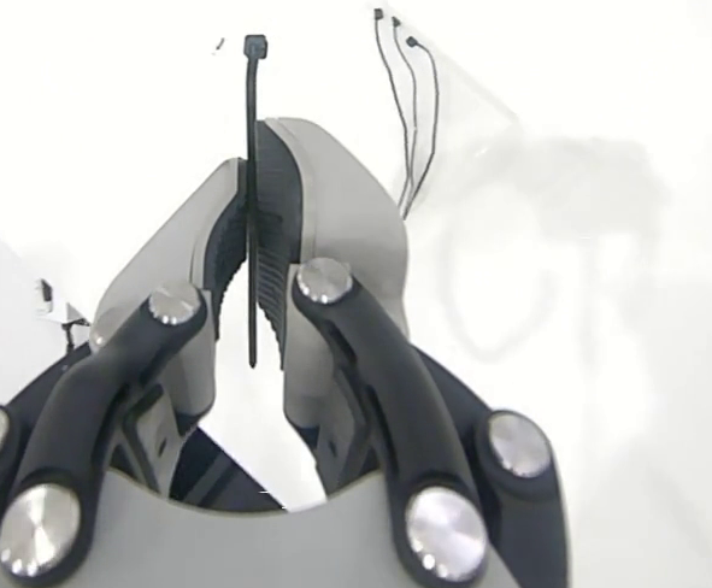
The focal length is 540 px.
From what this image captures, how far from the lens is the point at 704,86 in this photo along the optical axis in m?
0.206

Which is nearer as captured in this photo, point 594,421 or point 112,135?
point 594,421

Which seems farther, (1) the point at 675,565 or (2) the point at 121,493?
(1) the point at 675,565

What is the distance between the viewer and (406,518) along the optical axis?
0.068m

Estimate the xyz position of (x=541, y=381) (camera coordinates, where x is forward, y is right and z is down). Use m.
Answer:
(0.256, 0.072, 0.030)

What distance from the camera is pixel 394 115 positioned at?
0.249 meters

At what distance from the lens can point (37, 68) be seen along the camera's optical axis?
33.4cm

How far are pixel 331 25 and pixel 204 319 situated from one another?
8.37 inches

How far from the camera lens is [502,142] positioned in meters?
0.235

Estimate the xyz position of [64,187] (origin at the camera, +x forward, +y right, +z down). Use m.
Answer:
(0.345, -0.206, -0.072)

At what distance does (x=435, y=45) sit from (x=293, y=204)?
0.168 meters

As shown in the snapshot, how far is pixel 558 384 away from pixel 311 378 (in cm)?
18.1

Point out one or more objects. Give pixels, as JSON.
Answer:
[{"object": "thin black zip tie", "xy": [252, 111]}]

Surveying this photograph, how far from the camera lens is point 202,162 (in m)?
0.295

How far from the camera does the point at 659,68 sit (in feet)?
0.684

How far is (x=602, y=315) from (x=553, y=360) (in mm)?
27

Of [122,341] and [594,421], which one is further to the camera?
[594,421]

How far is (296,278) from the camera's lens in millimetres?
90
